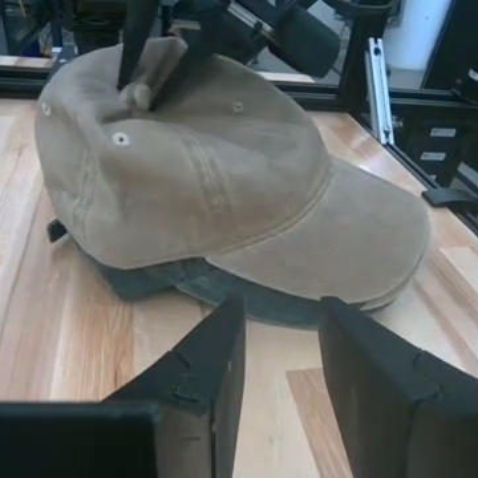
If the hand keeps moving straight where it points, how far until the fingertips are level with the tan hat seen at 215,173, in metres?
0.135m along the approach axis.
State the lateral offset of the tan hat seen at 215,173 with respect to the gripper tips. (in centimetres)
It comes to 2.7cm left.
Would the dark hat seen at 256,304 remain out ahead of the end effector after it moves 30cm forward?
No
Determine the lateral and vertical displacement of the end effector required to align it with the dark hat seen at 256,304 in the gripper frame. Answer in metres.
It's 0.004m left and 0.079m down in the gripper's frame.
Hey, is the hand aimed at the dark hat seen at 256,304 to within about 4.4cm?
No
